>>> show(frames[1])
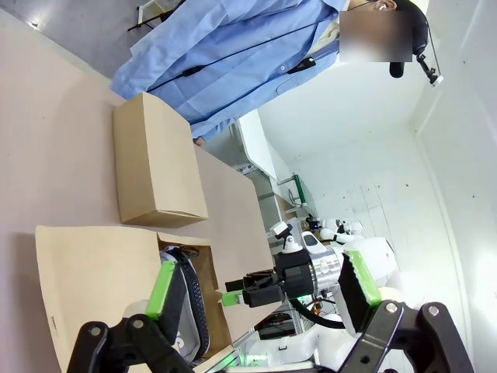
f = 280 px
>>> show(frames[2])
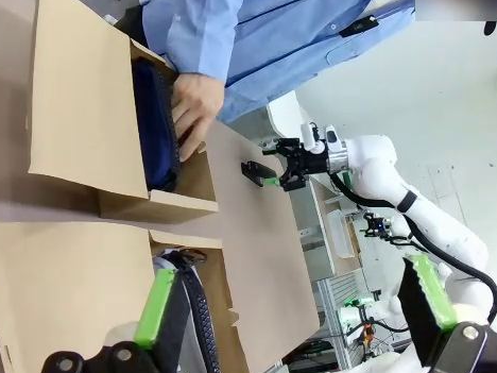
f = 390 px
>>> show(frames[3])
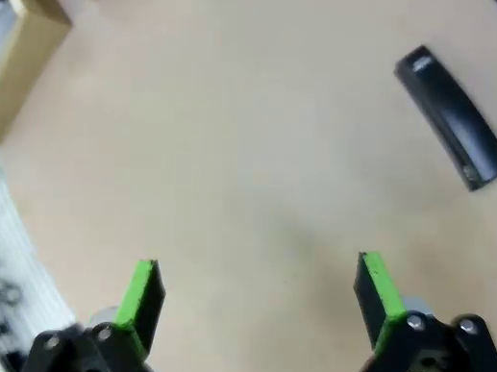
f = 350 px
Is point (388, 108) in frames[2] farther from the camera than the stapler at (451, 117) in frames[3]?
yes
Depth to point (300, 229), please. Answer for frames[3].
roughly 29.9 cm
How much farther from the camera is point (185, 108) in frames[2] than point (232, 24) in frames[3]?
26.2 cm
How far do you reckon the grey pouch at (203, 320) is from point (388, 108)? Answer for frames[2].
roughly 335.1 cm
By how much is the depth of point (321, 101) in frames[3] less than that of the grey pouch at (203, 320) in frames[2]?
17.7 cm
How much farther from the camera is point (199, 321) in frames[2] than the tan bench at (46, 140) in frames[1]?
11.2 cm
